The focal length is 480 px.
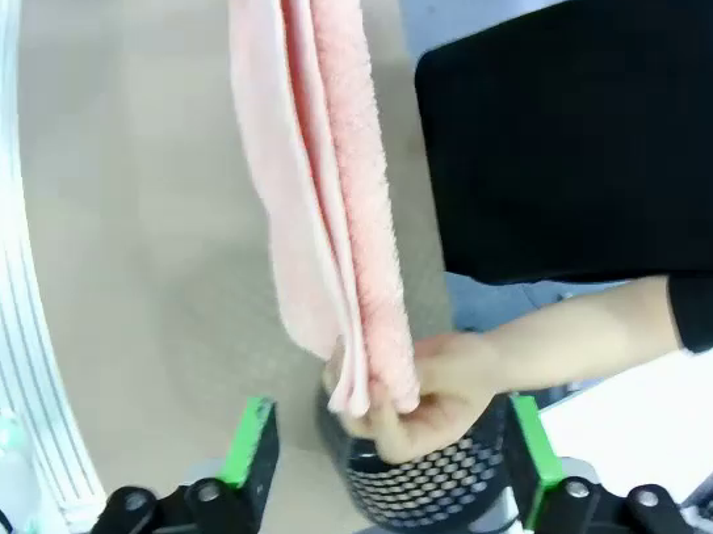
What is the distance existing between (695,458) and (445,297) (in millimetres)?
1133

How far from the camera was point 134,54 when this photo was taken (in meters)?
0.561

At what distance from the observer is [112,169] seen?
56.1cm

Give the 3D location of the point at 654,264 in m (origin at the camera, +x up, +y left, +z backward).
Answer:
(0.007, -0.343, -0.473)

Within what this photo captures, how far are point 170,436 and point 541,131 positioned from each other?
0.635 meters

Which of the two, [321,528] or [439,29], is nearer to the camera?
[321,528]

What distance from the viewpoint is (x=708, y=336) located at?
16.59 inches

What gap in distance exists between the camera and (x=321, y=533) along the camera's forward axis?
26.87 inches

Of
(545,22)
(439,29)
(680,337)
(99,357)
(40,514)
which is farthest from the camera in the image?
(439,29)

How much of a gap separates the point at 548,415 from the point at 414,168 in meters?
0.548

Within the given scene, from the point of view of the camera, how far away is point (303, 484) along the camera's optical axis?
2.203 ft

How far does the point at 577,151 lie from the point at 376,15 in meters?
0.400

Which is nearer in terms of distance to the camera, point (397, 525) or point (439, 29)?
point (397, 525)

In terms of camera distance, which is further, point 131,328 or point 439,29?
point 439,29

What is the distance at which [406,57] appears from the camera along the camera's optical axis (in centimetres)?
71.4

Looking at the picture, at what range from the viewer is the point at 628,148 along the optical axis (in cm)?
44.1

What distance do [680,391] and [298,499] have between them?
1058 millimetres

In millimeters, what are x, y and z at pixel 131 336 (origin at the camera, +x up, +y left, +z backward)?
(-89, 299, -578)

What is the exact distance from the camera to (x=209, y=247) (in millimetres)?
615

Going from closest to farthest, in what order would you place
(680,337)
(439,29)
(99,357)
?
(680,337) < (99,357) < (439,29)

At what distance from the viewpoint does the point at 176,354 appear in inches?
23.66

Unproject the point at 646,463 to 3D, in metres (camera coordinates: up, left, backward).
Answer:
(-0.515, -0.767, -1.013)

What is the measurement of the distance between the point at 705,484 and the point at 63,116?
4.390 metres
